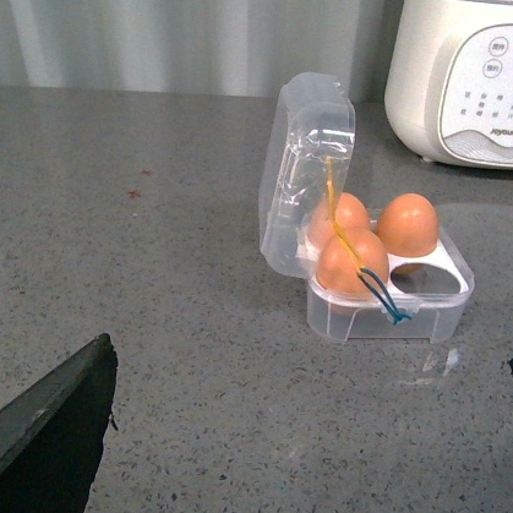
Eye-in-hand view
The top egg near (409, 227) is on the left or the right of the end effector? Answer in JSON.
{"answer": "right"}
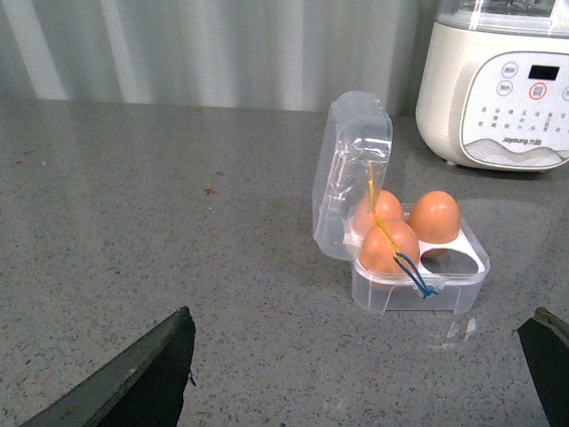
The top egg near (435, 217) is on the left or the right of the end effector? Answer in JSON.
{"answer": "right"}
